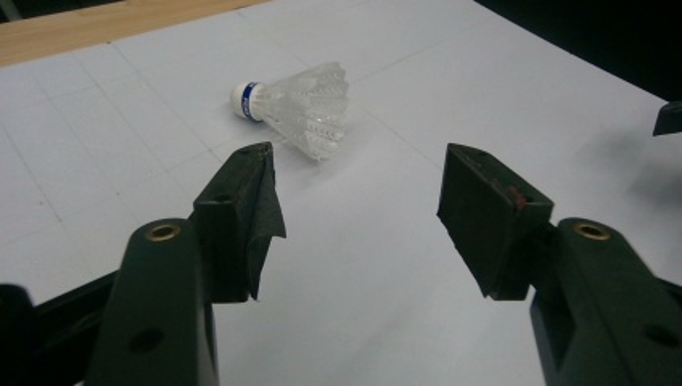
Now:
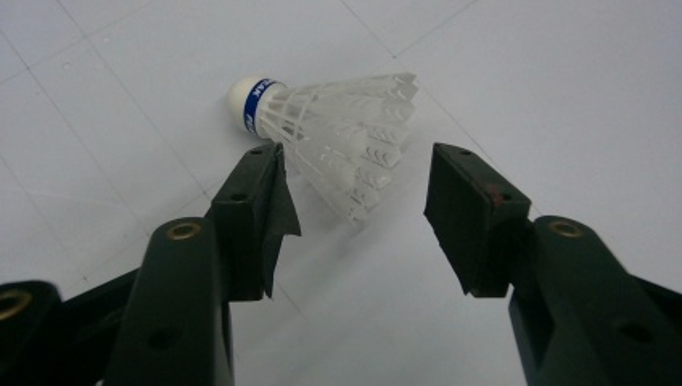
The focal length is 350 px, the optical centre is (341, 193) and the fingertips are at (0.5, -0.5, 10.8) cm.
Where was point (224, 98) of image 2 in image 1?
[228, 97]
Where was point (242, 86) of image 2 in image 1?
[238, 88]
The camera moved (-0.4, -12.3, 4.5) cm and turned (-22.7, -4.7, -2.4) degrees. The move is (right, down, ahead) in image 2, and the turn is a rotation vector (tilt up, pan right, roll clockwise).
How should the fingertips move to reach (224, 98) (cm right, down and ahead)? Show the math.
Match in image 1: (228, 97)
Lens distortion: small
Without the rotation = (228, 97) rotated by (22.7, 4.7, 2.4) degrees = (246, -81)
Disparity in y = -81 − 98 = -179 px
Pixels from centre = -81 − 193 = -274 px
Depth = (focal length × move down − pixels from centre × move ahead) / disparity = (350 × (-12.3) − (-274) × 4.5) / (-179) = (-4305 − (-1233)) / (-179) = -3072 / (-179) = 17.2 cm
Right of the camera = (x − centre x) × depth / focal length = (224 − 341) × 17.2 / 350 = -5.7 cm
Down from the camera = (y − centre y) × depth / focal length = (98 − 193) × 17.2 / 350 = -4.7 cm
From the fingertips = (right, down, depth) − fingertips = (-5.7, -4.7, 17.2) − (0.5, -0.5, 10.8) = (-6.2, -4.2, 6.4) cm
Between the fingers? no
